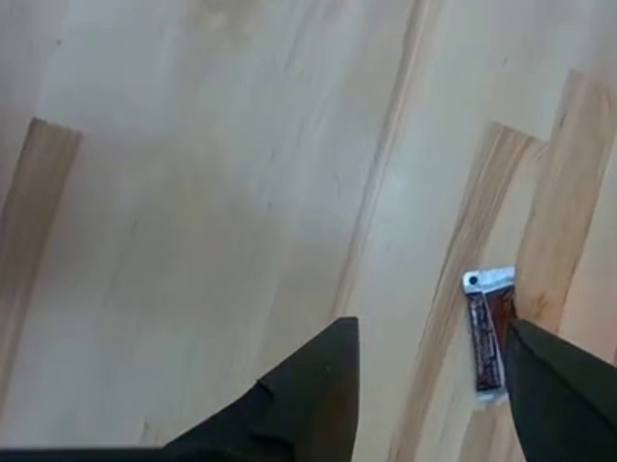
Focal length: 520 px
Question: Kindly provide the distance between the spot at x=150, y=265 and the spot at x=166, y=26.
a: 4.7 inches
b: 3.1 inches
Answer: a

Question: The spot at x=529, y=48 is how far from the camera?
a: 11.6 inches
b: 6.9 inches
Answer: a

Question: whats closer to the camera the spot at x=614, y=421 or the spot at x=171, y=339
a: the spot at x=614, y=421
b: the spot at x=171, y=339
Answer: a

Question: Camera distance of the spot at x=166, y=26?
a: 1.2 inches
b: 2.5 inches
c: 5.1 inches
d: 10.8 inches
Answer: d

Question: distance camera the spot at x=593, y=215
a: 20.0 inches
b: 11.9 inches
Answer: b

